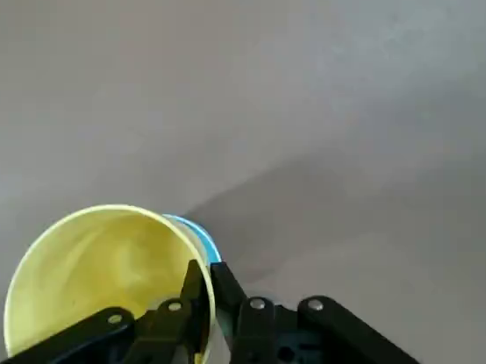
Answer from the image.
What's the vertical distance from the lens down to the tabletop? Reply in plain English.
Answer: The camera is at 281 millimeters.
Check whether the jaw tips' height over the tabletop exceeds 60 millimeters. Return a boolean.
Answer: true
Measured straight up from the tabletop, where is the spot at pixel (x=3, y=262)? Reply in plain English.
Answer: Its height is 0 millimeters.
